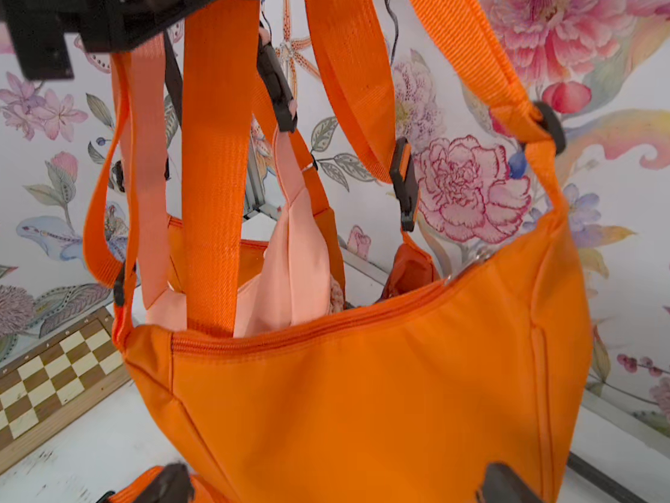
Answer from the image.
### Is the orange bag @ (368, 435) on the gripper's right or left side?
That's right.

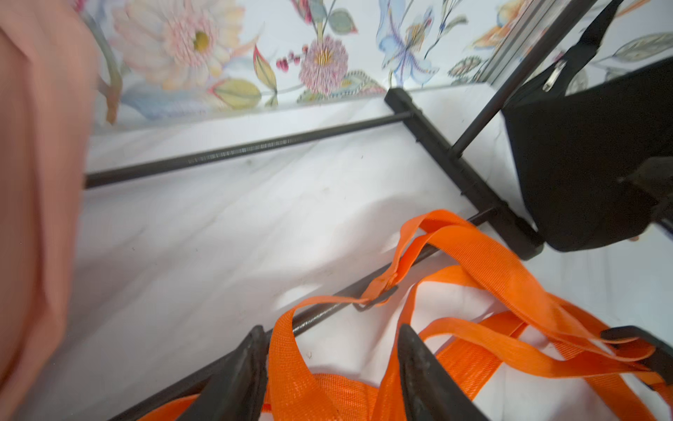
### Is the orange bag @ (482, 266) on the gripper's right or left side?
That's right.

